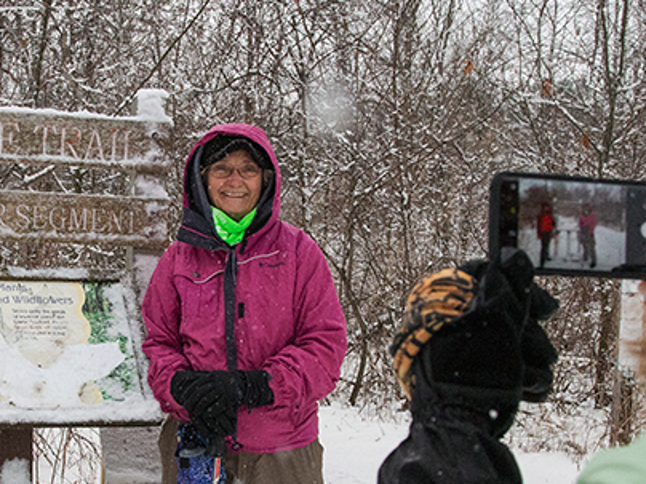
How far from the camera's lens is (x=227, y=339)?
3.27 meters

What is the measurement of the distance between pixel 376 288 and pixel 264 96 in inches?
126

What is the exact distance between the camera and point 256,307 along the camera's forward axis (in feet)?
10.9

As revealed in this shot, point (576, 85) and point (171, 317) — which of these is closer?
point (171, 317)

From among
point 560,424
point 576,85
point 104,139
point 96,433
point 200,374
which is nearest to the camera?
point 200,374

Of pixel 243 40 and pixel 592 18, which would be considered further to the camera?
pixel 592 18

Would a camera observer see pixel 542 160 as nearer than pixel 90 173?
No

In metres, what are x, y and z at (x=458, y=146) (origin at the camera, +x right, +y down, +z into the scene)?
(1.68, -1.18, 12.94)

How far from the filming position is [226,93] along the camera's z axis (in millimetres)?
11207

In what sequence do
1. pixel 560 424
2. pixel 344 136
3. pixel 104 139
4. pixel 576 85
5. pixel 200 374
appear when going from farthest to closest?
pixel 576 85
pixel 344 136
pixel 560 424
pixel 104 139
pixel 200 374

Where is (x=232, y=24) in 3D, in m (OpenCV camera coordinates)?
(-1.03, -2.41, 11.45)

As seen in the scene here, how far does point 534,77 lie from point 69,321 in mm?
12825

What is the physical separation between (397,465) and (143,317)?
2455 millimetres

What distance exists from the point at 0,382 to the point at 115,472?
1.87 feet

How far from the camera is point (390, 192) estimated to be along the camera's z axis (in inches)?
502

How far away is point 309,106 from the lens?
12.5 meters

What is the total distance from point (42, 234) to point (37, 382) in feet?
1.94

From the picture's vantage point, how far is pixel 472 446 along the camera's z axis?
1182 mm

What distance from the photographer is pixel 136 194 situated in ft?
12.2

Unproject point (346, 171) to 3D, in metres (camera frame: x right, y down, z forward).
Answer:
(0.27, -0.86, 12.62)

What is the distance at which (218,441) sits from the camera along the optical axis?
3.19 m

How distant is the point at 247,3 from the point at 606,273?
1022 cm

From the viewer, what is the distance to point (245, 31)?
11435 millimetres
